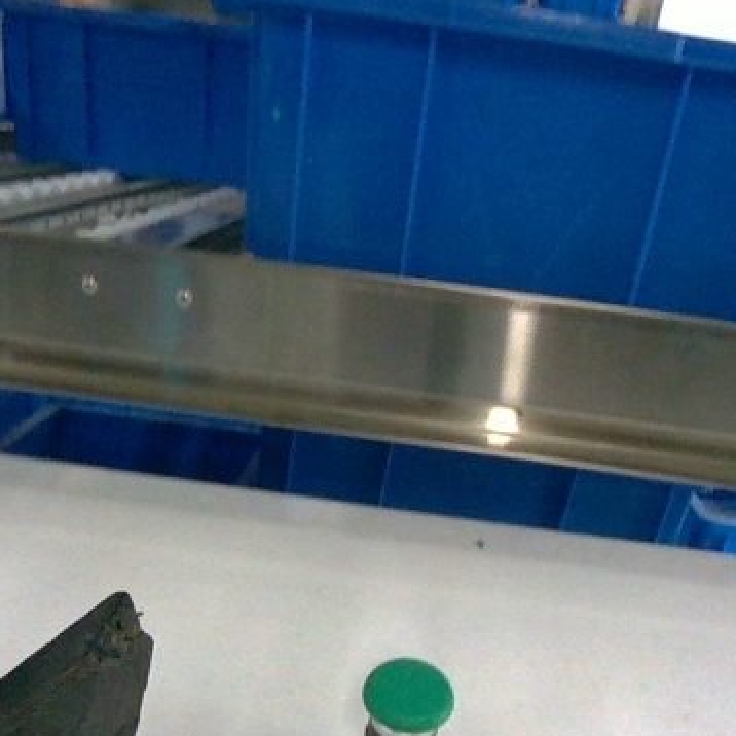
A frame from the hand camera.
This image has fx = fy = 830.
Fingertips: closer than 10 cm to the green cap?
no
